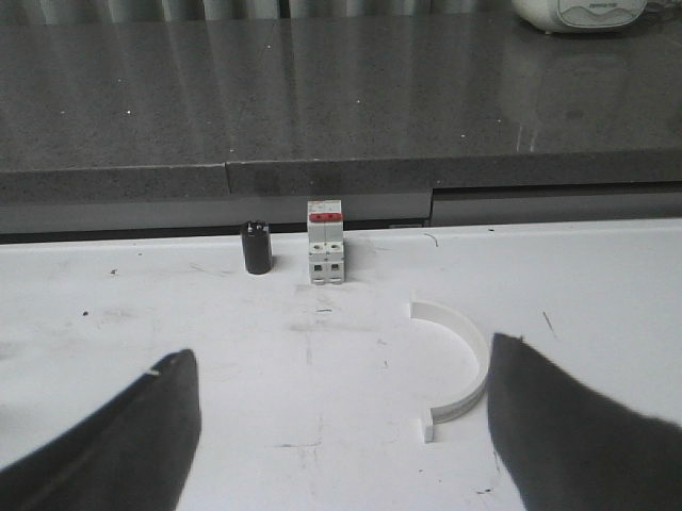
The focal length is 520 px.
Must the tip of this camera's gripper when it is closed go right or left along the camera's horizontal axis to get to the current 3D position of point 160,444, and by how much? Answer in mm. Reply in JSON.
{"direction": "left", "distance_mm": 34}

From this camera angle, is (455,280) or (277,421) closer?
(277,421)

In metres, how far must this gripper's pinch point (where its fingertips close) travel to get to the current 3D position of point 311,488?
0.288

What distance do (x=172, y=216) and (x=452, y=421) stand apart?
0.384m

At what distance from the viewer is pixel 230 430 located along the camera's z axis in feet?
1.332

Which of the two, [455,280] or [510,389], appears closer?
[510,389]

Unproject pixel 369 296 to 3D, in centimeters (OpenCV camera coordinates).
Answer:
(3.2, 5.4, 52.7)

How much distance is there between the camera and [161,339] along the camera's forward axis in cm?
48.6

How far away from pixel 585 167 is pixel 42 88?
72.2 cm

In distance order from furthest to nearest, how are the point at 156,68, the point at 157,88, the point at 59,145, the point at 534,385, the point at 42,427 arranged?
the point at 156,68 → the point at 157,88 → the point at 59,145 → the point at 42,427 → the point at 534,385

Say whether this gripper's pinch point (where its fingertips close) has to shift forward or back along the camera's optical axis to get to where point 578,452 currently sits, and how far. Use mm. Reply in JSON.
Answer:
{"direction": "back", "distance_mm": 37}

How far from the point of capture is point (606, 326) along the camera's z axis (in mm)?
487

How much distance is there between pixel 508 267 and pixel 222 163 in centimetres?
32.3

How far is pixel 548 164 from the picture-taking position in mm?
564

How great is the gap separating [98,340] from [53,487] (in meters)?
0.461

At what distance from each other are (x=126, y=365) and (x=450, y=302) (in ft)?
0.997

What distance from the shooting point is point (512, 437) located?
105mm

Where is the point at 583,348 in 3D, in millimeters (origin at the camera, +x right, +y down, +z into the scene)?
(216, 93, 465)

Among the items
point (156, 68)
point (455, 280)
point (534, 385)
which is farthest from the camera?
point (156, 68)

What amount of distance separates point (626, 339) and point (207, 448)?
370mm

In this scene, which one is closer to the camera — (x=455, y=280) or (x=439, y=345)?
(x=439, y=345)

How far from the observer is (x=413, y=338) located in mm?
481

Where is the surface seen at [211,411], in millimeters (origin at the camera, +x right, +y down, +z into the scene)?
(-101, 134, 421)

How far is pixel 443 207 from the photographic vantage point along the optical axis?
0.616 meters

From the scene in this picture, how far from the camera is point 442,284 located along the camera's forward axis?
1.766 feet

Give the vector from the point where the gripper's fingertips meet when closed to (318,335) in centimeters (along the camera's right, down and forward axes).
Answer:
(-2.1, 5.4, 36.8)

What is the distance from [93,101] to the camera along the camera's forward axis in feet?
2.322
